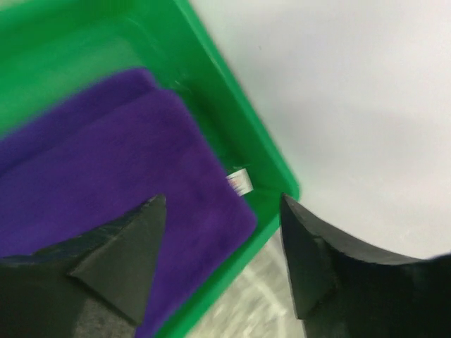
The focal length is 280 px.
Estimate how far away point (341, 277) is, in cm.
6.5
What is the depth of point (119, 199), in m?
0.201
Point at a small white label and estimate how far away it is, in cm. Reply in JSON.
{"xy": [243, 179], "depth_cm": 30.0}
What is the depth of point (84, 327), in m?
0.073
